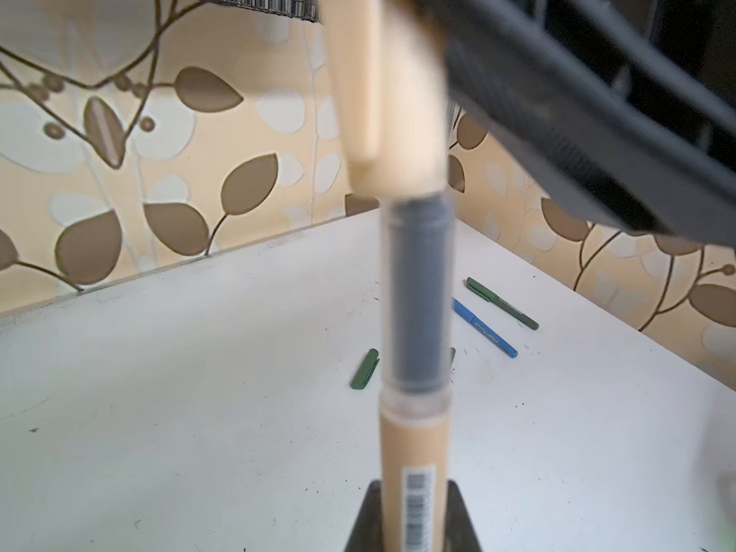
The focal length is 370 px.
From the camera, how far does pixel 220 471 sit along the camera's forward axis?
0.352 meters

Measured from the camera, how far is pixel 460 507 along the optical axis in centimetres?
6.7

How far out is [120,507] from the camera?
1.070 feet

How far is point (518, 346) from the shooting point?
0.505m

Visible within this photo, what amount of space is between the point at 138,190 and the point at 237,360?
0.260 meters

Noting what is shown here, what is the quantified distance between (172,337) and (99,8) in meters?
0.334

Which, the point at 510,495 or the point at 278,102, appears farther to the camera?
the point at 278,102

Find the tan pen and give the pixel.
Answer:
(409,449)

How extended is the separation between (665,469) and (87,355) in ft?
2.182

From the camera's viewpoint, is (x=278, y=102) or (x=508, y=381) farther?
(x=278, y=102)

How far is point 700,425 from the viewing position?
0.418m

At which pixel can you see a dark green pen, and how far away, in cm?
[502,303], 56.4 cm

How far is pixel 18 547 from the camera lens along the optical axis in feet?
0.995

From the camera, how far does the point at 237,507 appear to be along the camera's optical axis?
328 millimetres

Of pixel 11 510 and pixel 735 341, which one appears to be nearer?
pixel 11 510

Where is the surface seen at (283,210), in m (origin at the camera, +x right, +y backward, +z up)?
(-0.147, -0.686, 0.108)

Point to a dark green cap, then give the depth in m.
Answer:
(364, 369), 0.445 m

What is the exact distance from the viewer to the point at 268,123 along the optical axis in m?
0.598

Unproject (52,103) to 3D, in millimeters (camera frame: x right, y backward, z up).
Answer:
(-331, -444, 170)

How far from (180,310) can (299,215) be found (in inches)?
10.89
